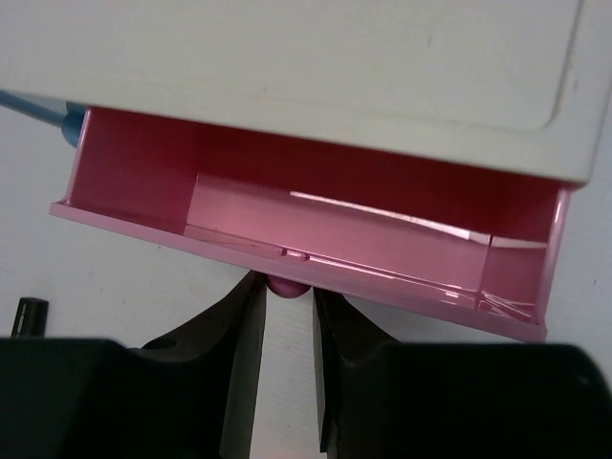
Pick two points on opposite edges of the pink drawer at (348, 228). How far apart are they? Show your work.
Real span ≈ 15.3 cm
Edges: (69, 182), (554, 263)
Span in the image = √((554 - 69)² + (263 - 182)²) = 492 px
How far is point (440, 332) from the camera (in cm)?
23.4
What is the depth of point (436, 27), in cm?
9.3
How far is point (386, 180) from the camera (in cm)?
16.5
